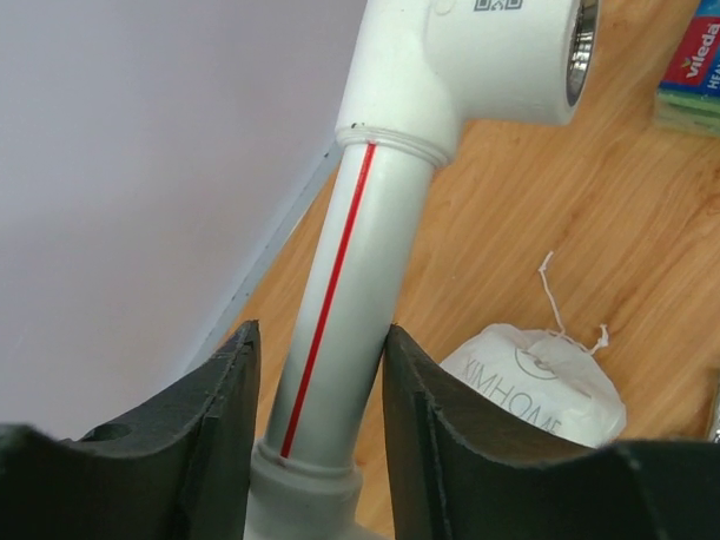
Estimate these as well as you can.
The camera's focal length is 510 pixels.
[request] Looking at this photo, what's the depth of point column 405, row 27?
[A] 73 mm
[B] 124 mm
[reply] B
[request] Which is closer to where the photo was taken from, point column 713, row 119 or point column 593, row 232?
[A] point column 713, row 119
[B] point column 593, row 232
[reply] A
[request] How far back from the lens is point column 39, row 51?
[A] 217 mm
[B] 358 mm
[C] 591 mm
[reply] B
[request] Please tell me whether point column 535, row 59 or point column 252, row 147 is farther from the camera.
[A] point column 535, row 59
[B] point column 252, row 147
[reply] B
[request] Give me the range from the camera to point column 477, row 397.
[A] 94 mm
[B] 51 mm
[C] 15 mm
[D] 28 mm
[reply] A
